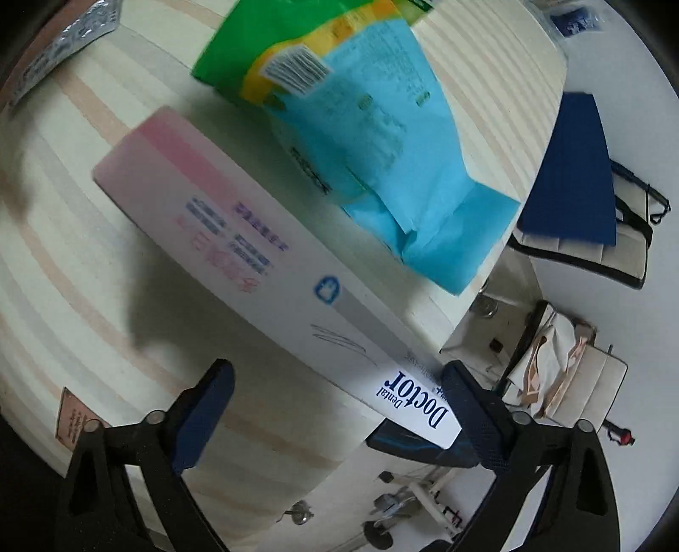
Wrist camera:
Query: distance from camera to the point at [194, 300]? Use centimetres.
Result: 12.5 centimetres.
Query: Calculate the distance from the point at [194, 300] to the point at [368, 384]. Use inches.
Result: 3.8 inches.
